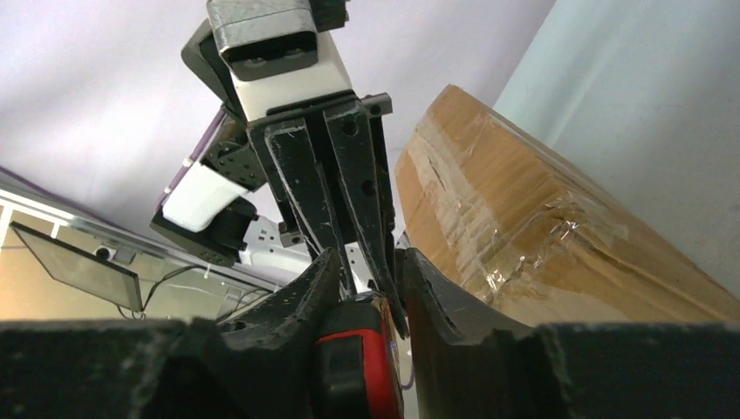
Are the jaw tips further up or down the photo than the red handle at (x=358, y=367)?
Up.
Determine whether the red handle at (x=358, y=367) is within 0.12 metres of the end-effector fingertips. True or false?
True.
